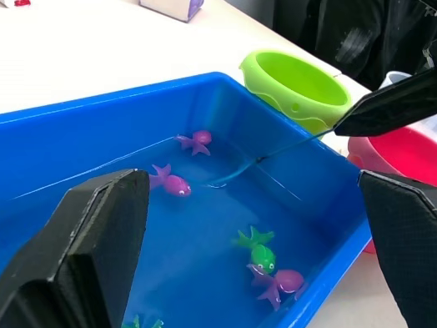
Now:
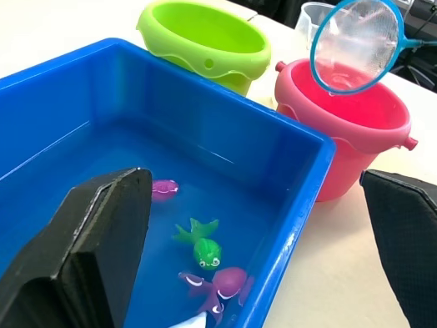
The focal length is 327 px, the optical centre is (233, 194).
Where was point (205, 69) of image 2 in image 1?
[291, 111]
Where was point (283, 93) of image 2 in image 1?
[355, 144]
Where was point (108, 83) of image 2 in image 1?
[206, 107]
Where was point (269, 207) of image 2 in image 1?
[322, 244]
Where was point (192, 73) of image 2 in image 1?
[278, 112]
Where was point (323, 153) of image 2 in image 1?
hidden
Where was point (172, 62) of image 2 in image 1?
[263, 100]
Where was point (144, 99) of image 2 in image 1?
[232, 127]
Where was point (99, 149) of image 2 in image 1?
[185, 160]
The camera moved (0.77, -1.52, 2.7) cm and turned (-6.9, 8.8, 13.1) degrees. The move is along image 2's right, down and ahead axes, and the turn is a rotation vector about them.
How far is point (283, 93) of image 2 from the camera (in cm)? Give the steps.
Match in image 1: (355, 144)
Lens distortion: small
Without the rotation = (355, 144) rotated by (6.9, -8.8, -13.1) degrees = (285, 85)
Disparity in y = 85 - 93 = -8 px, too small to triangulate
Depth by eye ≈ 25.7 cm
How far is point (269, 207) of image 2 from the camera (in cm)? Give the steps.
Match in image 1: (322, 244)
Lens distortion: small
Without the rotation = (322, 244) rotated by (6.9, -8.8, -13.1) degrees = (274, 189)
Disparity in y = 189 - 207 = -18 px
Pixels from centre = 189 - 194 = -5 px
Depth = (focal length * move down - pixels from centre * move ahead) / disparity = (327 * (-1.52) - (-5) * 2.7) / (-18) = (-497.04 - (-13.5)) / (-18) = -483.54 / (-18) = 26.9 cm
